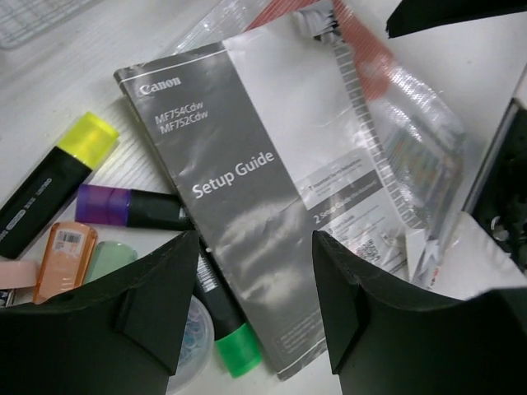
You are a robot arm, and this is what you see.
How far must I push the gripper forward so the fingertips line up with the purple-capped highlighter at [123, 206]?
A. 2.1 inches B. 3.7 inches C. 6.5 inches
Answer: A
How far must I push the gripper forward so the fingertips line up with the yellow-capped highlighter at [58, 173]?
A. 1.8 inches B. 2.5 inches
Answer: B
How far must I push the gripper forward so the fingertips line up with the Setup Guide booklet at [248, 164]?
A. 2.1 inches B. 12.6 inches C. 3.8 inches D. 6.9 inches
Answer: C
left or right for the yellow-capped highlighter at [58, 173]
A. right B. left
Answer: B
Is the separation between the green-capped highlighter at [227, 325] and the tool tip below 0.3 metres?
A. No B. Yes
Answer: B
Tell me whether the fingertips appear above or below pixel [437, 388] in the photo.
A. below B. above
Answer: B
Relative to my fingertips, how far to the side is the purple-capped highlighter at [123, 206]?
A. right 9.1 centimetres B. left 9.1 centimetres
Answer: B
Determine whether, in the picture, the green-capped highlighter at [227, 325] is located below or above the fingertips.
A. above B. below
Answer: B
